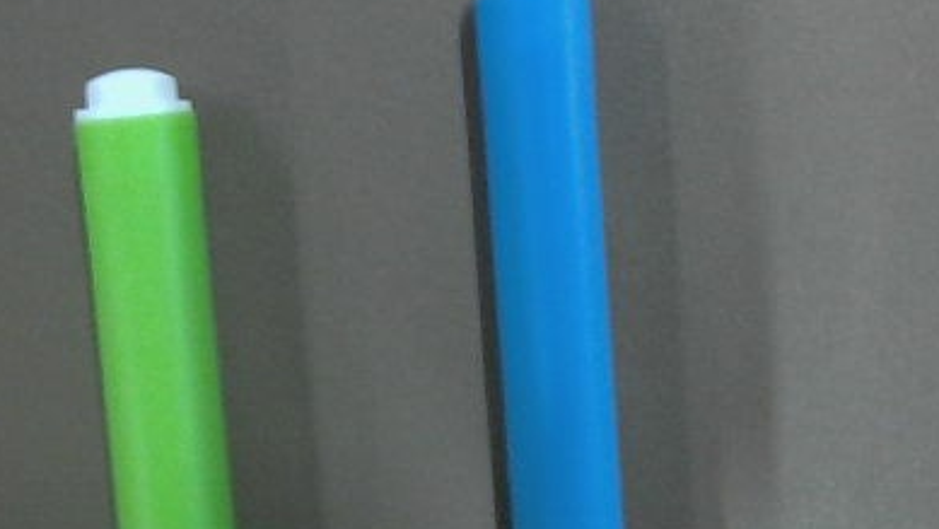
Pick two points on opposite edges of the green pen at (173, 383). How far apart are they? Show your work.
Actual size ~ 1.6 cm
Opposite edges: (102, 391), (218, 379)
Apparent size = sqrt((218 - 102)**2 + (391 - 379)**2) = 117 px
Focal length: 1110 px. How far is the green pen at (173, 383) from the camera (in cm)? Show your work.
Depth = focal length * actual size / apparent size = 1110 * 1.6 / 117 = 15.2 cm
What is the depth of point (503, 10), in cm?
15.0
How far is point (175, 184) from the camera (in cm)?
15.3
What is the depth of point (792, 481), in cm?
16.8
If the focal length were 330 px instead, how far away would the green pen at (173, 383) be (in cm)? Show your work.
Depth = focal length * actual size / apparent size = 330 * 1.6 / 117 = 4.5 cm
